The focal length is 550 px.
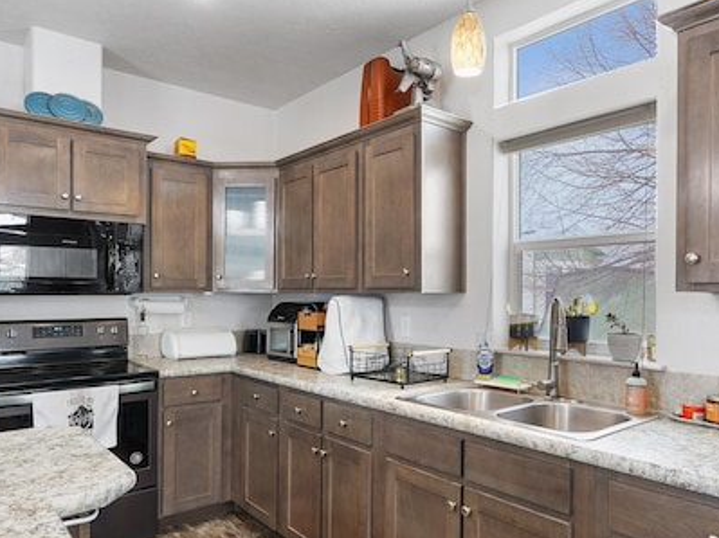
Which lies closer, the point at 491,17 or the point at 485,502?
the point at 485,502

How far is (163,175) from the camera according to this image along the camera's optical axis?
3.67m

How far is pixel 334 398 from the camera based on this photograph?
8.39ft

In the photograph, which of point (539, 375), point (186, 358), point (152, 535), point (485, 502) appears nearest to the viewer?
point (485, 502)

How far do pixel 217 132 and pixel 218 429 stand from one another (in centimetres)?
223

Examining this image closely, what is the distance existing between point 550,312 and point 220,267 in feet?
7.58

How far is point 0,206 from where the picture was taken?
3018 mm

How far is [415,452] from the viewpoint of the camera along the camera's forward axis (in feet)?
6.94

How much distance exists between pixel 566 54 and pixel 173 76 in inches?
103

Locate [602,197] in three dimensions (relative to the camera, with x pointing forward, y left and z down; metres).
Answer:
(2.39, -1.06, -0.31)

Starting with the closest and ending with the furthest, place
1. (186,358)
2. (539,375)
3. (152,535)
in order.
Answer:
(539,375) → (152,535) → (186,358)

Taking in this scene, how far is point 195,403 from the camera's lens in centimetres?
329

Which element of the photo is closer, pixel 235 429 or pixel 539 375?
pixel 539 375

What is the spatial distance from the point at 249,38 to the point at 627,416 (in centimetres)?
285

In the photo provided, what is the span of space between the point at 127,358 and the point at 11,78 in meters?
1.80

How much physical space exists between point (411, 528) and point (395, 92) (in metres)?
2.27

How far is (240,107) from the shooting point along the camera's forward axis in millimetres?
4435

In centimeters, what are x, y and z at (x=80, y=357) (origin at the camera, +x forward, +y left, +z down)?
(346, 171, 55)

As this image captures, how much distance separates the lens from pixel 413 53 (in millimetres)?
3264

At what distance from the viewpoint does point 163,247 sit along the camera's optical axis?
364cm

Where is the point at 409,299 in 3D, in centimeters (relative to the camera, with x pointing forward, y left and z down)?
(318, -29, 18)

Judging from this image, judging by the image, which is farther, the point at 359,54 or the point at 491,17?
the point at 359,54

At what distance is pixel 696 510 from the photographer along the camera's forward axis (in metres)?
1.31
